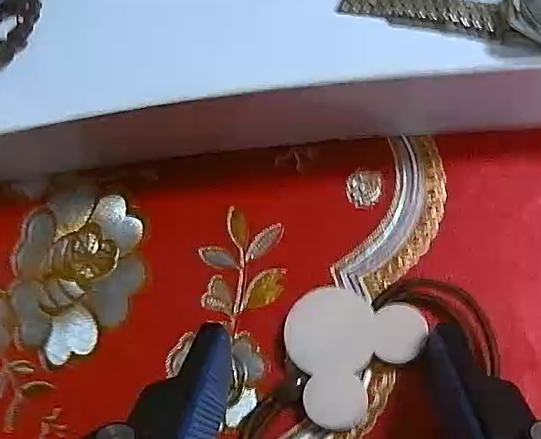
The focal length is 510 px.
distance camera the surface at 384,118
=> 14.2 centimeters
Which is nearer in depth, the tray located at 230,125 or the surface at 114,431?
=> the surface at 114,431
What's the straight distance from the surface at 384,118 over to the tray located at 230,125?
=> 4.4 centimeters
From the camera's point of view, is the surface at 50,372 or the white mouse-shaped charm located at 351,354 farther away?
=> the surface at 50,372
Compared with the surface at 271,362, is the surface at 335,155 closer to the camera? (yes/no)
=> no
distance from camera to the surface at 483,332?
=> 12.2 centimeters
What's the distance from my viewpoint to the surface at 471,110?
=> 13.6 centimeters
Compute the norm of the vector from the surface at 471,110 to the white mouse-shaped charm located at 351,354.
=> 7.6 centimeters
